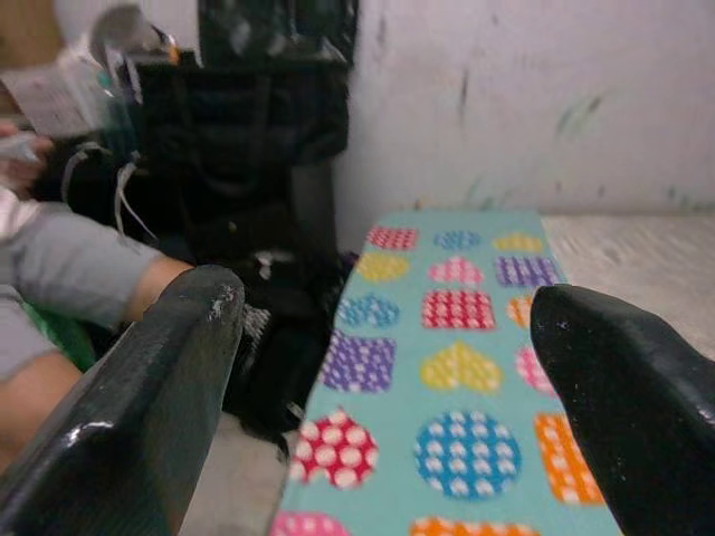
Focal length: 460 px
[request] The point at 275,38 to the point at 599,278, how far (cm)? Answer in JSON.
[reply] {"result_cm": 104.6}
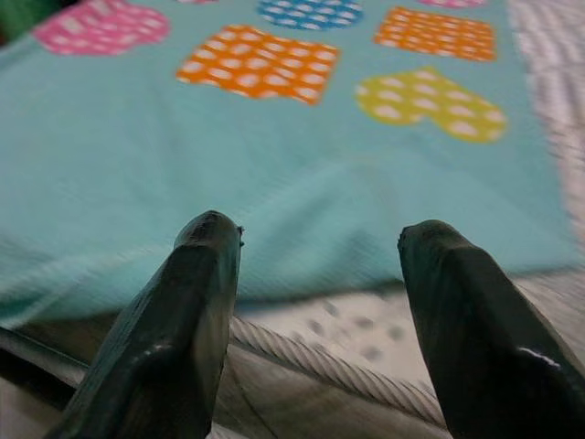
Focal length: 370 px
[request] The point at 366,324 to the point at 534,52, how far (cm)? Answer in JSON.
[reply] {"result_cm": 43.6}
